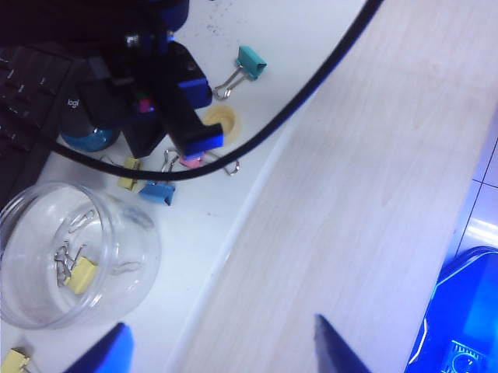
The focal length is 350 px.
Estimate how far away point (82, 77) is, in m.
0.308
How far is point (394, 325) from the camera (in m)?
0.281
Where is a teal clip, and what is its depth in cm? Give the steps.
Location: (251, 64)
Opposite edges: (227, 98), (255, 52)
Apparent span = √((255 - 227)² + (98 - 52)²) = 54 px
Physical span ≈ 4.4 cm
Distance from the camera = focal length · physical span / apparent span = 350 · 4.4 / 54 = 28.5 cm
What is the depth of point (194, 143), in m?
0.140
